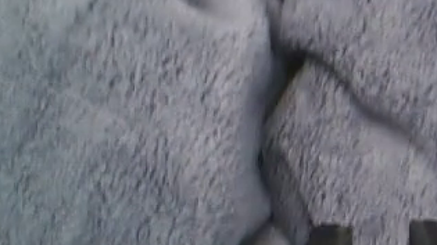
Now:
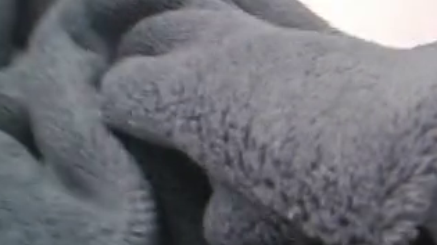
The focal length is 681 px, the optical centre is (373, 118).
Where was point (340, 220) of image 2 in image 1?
moved
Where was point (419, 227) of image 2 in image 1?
moved
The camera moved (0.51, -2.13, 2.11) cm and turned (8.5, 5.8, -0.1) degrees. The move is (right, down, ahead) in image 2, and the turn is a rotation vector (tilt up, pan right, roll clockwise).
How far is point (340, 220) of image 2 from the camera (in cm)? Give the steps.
Same point in image 1: it moved, so can't triangulate
Depth ≈ 11.2 cm
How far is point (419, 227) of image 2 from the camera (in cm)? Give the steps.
Same point in image 1: it moved, so can't triangulate
Depth ≈ 11.1 cm
